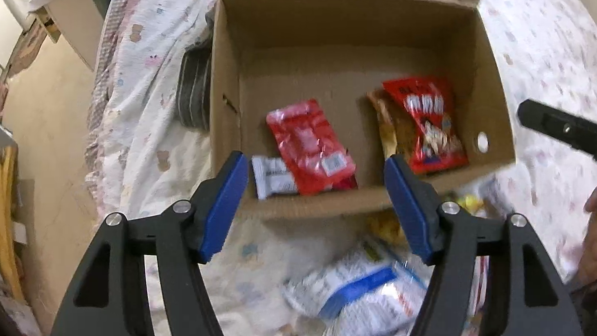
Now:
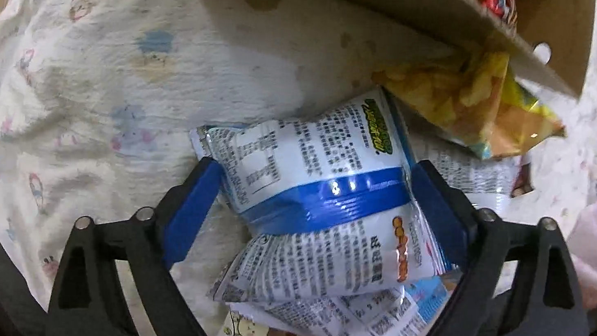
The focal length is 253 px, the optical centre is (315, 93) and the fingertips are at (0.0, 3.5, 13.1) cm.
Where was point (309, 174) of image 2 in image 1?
[343, 282]
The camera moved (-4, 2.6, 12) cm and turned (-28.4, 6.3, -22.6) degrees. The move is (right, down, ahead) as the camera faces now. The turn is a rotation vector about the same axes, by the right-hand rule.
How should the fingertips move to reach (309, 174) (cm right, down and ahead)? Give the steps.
Match in image 1: (343, 282)
Lens distortion: too large to triangulate
Depth ≈ 8.7 cm
Right of the camera = (x - centre x) · depth / focal length = (309 - 315) · 8.7 / 253 = -0.2 cm
Down from the camera = (y - centre y) · depth / focal length = (174 - 93) · 8.7 / 253 = 2.8 cm
Offset = (right, down, depth) - fingertips = (-0.2, 2.8, 8.7) - (0.0, 3.5, 13.1) = (-0.2, -0.7, -4.4) cm
Between the fingers? maybe
